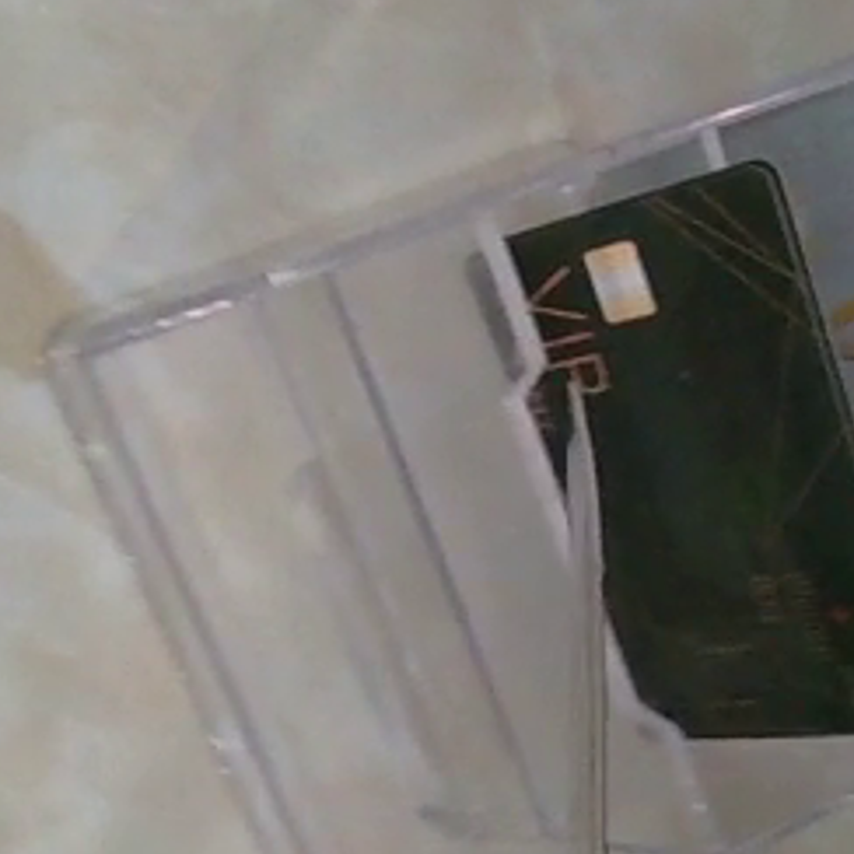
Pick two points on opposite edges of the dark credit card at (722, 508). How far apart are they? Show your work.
Physical span ≈ 8.3 cm
Endpoints: (626, 199), (793, 734)
Span in the image = √((793 − 626)² + (734 − 199)²) = 560 px
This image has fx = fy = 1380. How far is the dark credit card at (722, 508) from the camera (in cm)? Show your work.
Depth = focal length × physical span ÷ span in the image = 1380 × 8.3 ÷ 560 = 20.5 cm
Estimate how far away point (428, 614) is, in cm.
23.1
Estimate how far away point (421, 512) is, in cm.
22.9
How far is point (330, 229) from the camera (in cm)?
21.9
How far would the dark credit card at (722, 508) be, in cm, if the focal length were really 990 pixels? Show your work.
Depth = focal length × physical span ÷ span in the image = 990 × 8.3 ÷ 560 = 14.7 cm
